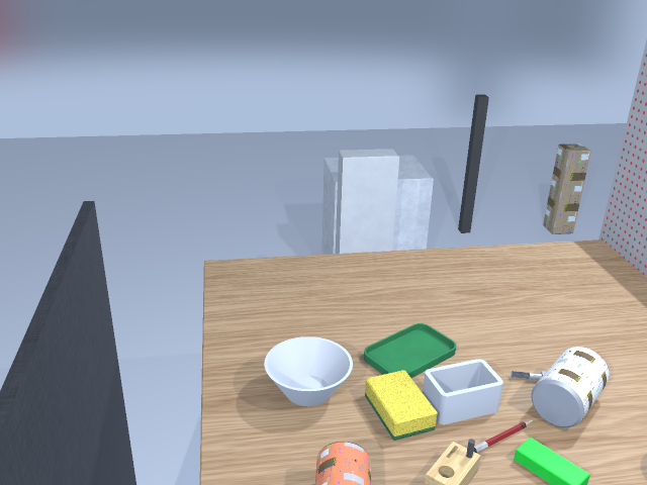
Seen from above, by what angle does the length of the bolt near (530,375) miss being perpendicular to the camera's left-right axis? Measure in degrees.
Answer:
83
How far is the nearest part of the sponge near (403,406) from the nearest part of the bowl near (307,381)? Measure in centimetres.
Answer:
2.9
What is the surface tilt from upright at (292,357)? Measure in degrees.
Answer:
30
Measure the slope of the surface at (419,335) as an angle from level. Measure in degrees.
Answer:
0
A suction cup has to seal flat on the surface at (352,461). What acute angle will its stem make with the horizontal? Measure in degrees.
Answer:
73
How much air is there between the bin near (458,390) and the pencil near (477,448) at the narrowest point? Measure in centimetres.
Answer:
3.7
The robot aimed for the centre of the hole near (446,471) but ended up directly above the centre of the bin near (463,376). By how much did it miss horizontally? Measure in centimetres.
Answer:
16.3
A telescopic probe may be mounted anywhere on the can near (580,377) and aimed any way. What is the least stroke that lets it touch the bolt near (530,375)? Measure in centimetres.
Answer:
1.0
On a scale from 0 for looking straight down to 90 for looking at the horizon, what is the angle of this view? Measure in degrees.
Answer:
63
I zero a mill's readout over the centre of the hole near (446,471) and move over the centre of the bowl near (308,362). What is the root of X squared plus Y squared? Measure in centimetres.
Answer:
24.8
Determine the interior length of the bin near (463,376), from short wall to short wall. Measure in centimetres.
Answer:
8.4
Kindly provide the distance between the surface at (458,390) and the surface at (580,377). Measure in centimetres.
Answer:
17.2
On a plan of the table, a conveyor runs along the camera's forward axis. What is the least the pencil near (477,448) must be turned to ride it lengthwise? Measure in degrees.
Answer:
57
